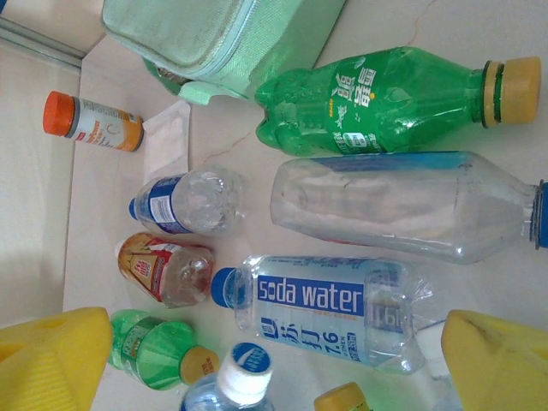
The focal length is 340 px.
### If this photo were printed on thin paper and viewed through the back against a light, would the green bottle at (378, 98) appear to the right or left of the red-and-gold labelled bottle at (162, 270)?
left

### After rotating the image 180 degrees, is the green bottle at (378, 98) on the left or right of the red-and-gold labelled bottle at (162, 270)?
left

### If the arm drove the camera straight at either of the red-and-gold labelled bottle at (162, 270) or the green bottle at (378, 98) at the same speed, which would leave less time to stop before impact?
the green bottle

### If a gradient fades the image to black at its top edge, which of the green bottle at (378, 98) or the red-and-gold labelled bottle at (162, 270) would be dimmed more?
the green bottle

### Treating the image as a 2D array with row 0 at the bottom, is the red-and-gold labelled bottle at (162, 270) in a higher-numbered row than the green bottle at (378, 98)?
no

